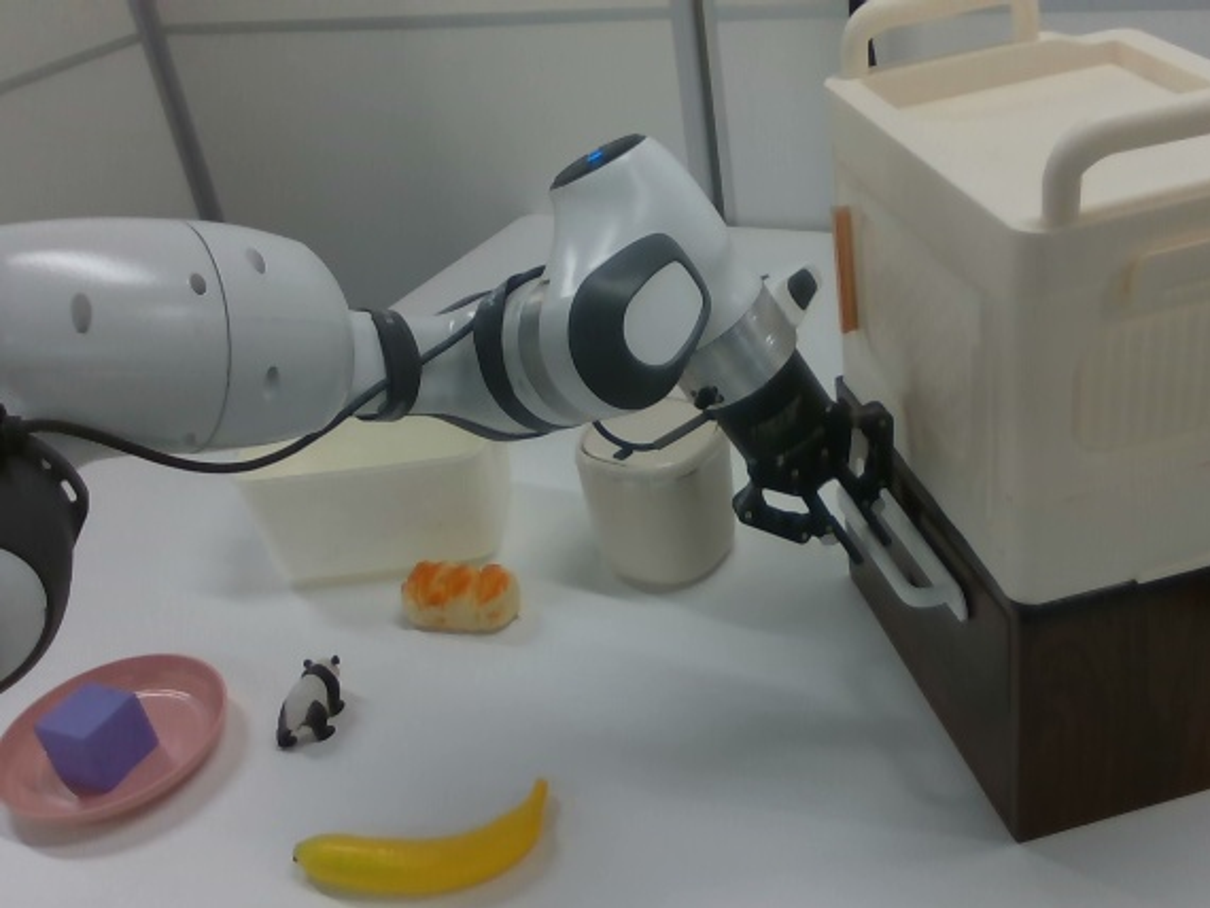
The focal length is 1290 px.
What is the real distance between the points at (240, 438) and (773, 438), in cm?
38.0
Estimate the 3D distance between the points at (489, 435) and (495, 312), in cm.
9.3
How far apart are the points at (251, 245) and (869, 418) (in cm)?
46.5
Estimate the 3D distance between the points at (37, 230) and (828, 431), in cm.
52.5
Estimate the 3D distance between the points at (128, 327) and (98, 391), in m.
0.03
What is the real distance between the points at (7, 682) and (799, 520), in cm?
56.6
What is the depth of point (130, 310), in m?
0.54
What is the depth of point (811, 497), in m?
0.92
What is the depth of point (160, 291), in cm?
55.2
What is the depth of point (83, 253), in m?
0.54
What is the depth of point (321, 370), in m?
0.61
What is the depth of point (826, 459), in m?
0.91
